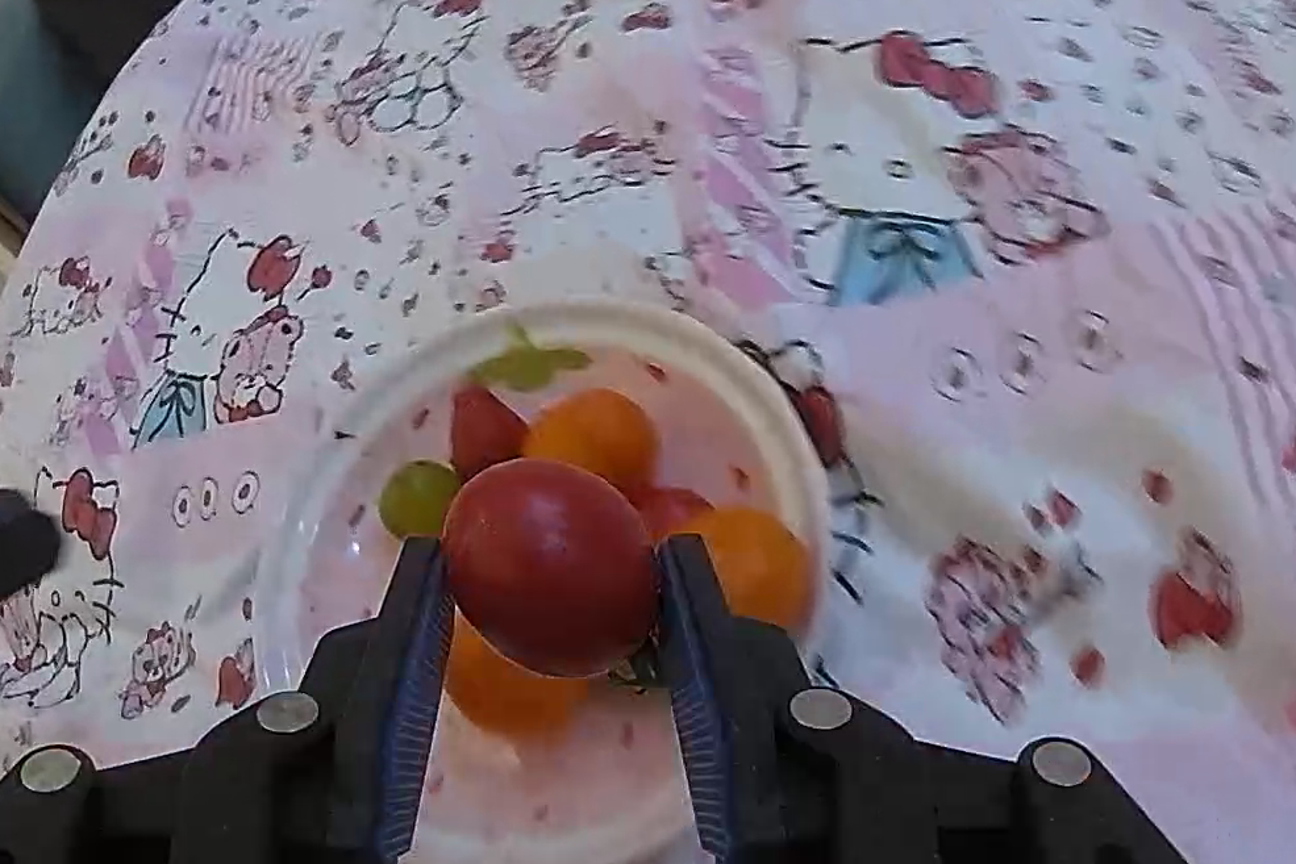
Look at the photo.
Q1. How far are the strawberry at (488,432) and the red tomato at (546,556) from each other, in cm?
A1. 17 cm

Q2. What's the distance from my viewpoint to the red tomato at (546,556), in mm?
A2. 111 mm

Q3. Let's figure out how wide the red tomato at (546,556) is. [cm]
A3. 3 cm

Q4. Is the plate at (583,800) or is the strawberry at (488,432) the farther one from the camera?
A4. the strawberry

